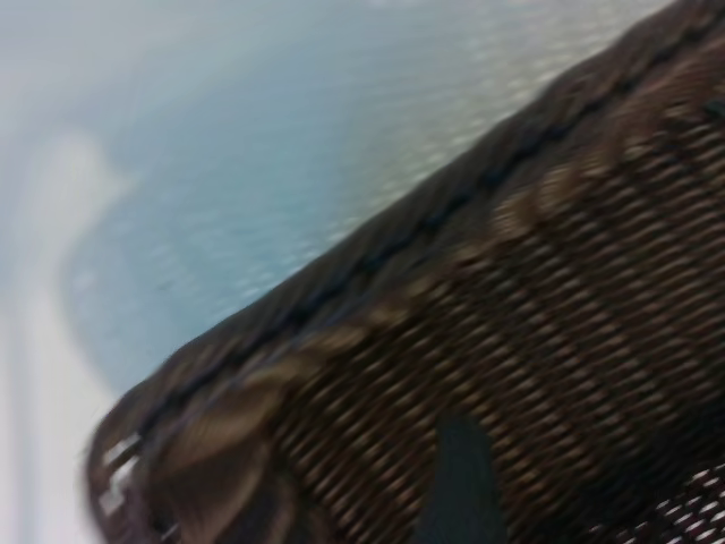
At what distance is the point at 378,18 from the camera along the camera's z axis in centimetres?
20.6

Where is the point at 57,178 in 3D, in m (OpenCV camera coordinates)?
(-0.108, -0.027, 0.203)

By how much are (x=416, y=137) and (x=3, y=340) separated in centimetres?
16.2

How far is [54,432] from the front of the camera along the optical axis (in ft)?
0.695

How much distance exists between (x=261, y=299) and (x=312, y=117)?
6.8 centimetres

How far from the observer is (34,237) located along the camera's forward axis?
20.4 centimetres

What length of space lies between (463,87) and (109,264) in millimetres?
140

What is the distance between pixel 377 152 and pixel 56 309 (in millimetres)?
126

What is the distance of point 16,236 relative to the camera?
0.204 meters

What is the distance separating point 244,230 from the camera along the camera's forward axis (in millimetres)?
209

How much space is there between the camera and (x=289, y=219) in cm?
21.0

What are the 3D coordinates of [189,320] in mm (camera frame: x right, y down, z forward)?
(-65, 23, 211)

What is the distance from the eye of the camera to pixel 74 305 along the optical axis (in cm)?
20.7

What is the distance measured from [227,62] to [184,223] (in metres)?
0.058

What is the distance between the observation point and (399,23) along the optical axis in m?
0.207

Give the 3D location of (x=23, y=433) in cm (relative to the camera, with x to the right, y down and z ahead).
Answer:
(-12.4, 6.3, 21.1)

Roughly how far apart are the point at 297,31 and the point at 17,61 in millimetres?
95

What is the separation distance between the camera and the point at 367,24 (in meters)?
0.206
